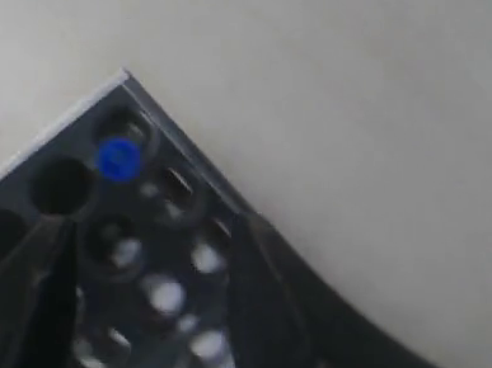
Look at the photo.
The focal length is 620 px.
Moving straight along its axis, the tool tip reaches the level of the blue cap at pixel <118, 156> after 4.9cm.
